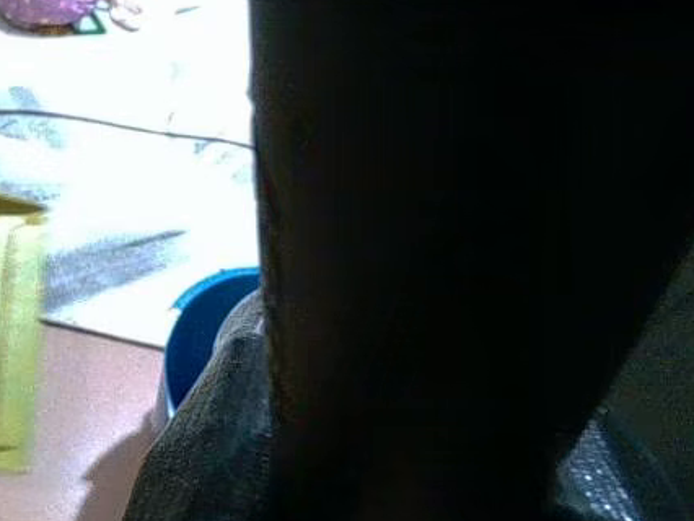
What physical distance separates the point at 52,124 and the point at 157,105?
0.199m

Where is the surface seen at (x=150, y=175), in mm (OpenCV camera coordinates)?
(-332, -144, 1109)

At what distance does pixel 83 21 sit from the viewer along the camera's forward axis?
50.55 inches

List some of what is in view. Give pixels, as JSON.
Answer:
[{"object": "dark pole", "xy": [484, 204]}]

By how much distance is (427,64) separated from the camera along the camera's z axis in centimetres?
5.3

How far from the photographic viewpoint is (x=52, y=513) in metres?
0.756

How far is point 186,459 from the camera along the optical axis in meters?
0.060

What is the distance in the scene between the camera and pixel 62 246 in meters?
0.956

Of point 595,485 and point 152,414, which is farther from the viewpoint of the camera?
point 152,414

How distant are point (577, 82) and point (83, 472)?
0.858m

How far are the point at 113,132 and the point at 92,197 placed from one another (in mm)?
159

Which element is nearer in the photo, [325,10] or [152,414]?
[325,10]

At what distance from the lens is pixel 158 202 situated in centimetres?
107.8

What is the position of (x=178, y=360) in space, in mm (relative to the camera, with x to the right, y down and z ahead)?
(-182, 108, 709)

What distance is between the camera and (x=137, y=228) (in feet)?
3.376

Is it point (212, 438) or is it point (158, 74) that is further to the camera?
point (158, 74)

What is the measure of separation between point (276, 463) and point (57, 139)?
1.139 m

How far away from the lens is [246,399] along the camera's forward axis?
2.56 inches
